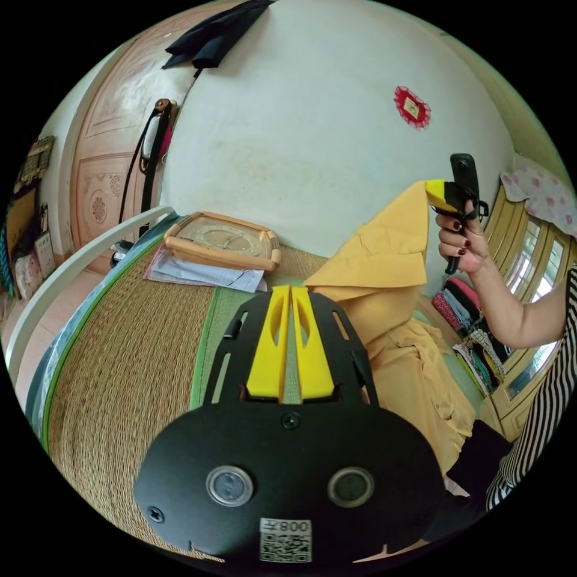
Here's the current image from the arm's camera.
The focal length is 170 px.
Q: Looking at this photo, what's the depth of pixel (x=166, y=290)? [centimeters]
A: 47.3 centimeters.
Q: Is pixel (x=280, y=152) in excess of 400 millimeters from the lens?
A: Yes.
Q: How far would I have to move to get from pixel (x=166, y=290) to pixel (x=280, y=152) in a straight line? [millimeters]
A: 924 millimeters.
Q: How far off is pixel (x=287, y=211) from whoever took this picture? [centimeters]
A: 100.8 centimeters.
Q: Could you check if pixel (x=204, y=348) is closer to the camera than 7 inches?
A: No.
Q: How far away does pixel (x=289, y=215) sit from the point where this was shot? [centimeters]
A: 102.4 centimeters.
